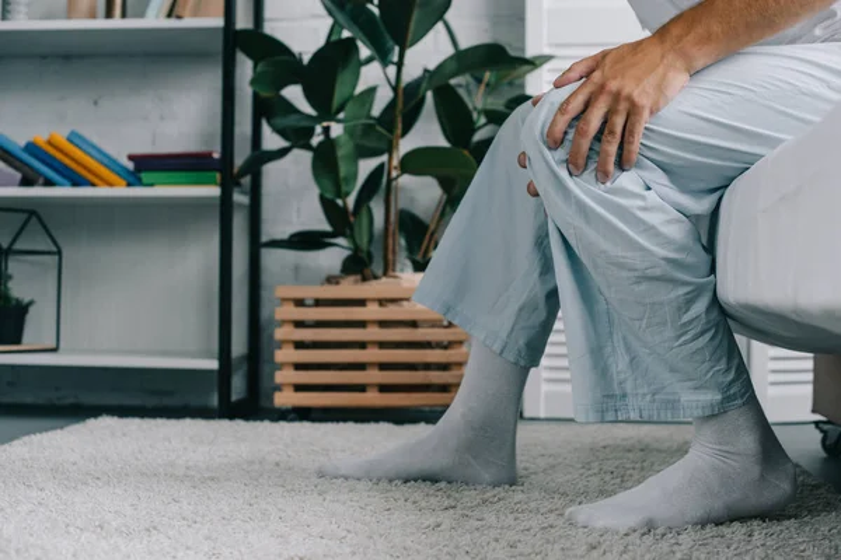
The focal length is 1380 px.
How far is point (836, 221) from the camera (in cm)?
157.4
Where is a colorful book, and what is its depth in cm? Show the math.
Location: (174, 156)
Edge pixels: (126, 156), (219, 154)
Span in pixels = √((219 − 126)² + (156 − 154)²) = 93 px
Physical span ≈ 19.7 cm
Distance from the camera = focal length × physical span / span in pixels = 1380 × 19.7 / 93 = 292.3 cm
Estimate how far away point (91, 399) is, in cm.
323.6
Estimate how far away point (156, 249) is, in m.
3.234
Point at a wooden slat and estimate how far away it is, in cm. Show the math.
Location: (370, 356)
Edge pixels: (275, 357), (467, 354)
Span in pixels = √((467 − 275)² + (357 − 354)²) = 192 px
Physical span ≈ 39.0 cm
Distance from the camera = focal length × physical span / span in pixels = 1380 × 39.0 / 192 = 280.3 cm
